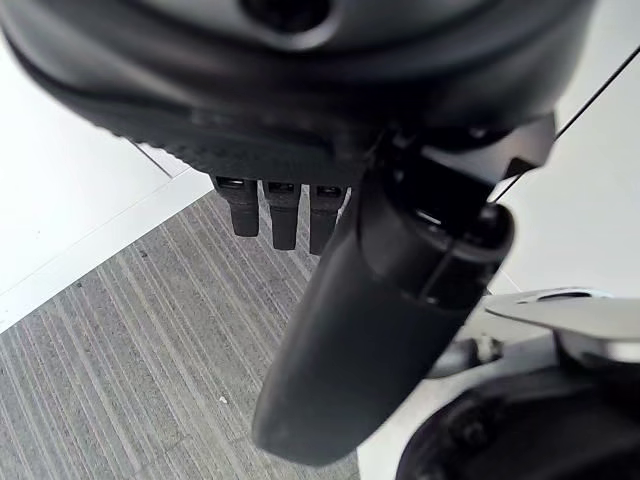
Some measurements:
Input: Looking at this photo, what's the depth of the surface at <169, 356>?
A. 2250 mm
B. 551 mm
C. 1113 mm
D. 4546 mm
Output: B
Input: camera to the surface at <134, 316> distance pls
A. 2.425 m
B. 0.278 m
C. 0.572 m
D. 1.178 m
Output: C
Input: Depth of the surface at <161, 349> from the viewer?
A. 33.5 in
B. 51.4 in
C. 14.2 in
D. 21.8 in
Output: D
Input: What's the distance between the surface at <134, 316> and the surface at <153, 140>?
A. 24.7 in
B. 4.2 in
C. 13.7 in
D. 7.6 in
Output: A
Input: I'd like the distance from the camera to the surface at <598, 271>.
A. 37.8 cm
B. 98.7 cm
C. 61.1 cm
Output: A
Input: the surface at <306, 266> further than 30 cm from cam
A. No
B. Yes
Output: B
